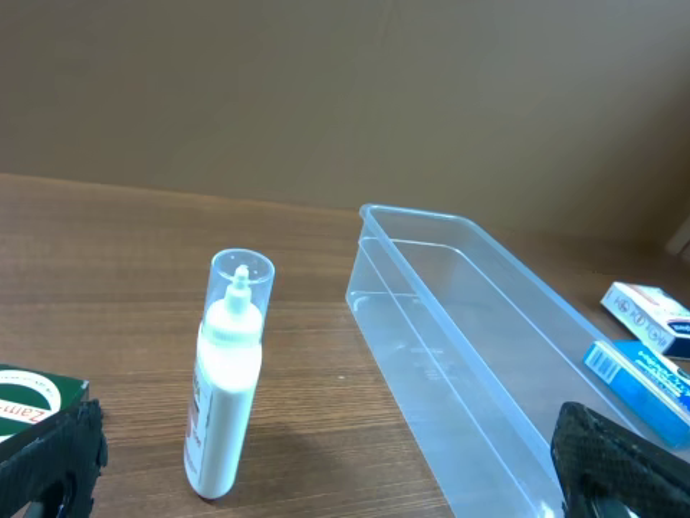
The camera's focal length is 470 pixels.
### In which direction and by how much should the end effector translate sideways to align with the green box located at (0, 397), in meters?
0.181 meters left

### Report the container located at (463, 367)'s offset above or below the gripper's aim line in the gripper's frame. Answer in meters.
0.113 meters down

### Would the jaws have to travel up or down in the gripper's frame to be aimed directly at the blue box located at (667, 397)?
down

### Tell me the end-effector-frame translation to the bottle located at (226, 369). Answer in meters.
0.048 meters left; 0.067 meters down; 0.100 meters forward

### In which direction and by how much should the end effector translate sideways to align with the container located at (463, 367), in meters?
0.081 meters right

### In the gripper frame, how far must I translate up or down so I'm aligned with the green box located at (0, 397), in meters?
0.106 meters down

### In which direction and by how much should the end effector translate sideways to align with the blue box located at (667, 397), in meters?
0.213 meters right

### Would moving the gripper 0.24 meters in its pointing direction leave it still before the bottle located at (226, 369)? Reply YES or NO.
NO

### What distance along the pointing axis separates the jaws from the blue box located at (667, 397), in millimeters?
approx. 154 millimeters

